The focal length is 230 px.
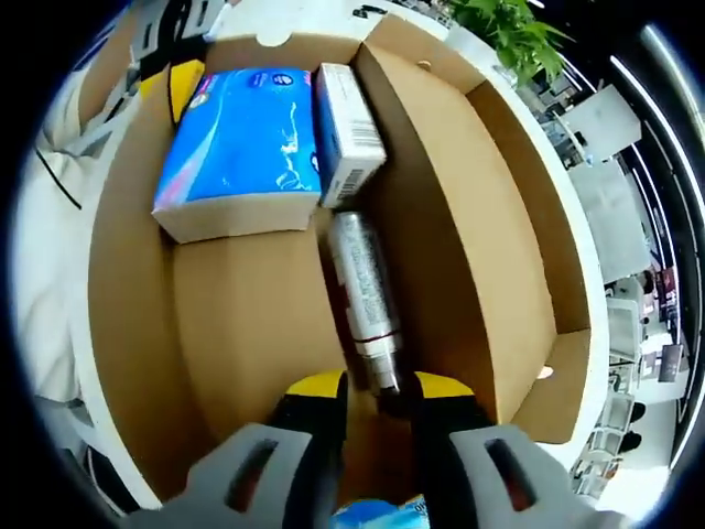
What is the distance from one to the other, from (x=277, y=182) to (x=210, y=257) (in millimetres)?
74

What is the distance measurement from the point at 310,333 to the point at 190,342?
84 millimetres

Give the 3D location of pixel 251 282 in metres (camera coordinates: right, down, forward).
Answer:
(-0.078, 0.008, 0.137)

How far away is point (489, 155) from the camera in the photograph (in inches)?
6.53

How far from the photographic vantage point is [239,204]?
0.104m

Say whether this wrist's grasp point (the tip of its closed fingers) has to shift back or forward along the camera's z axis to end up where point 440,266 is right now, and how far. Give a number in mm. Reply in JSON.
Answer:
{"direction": "back", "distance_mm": 19}

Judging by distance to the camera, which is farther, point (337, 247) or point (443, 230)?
point (337, 247)

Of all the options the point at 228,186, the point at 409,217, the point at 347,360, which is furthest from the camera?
the point at 347,360

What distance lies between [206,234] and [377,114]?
0.137 meters

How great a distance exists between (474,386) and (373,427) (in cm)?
9.0

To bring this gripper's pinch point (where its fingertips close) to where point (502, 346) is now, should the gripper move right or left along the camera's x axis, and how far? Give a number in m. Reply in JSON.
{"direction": "right", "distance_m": 0.052}

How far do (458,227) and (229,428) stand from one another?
0.180m

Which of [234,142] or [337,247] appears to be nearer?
[234,142]

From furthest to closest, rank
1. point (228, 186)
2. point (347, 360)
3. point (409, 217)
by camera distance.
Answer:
1. point (347, 360)
2. point (409, 217)
3. point (228, 186)

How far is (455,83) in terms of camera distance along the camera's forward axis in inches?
7.35

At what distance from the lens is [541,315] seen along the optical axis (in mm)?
142

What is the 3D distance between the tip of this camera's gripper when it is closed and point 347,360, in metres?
0.035

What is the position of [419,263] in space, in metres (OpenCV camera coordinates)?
(0.025, -0.003, 0.121)

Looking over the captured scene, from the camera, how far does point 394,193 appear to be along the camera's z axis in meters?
0.129

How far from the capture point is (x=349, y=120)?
0.403ft

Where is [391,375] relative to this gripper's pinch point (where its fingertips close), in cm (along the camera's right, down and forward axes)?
(0.1, 0.9, 0.4)

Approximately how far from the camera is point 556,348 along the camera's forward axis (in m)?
0.144

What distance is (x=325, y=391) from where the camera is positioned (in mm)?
83

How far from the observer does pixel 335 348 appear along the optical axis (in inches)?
5.81

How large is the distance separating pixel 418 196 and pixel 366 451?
0.581 feet

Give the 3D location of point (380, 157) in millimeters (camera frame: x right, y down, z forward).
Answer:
(5, -66, 123)
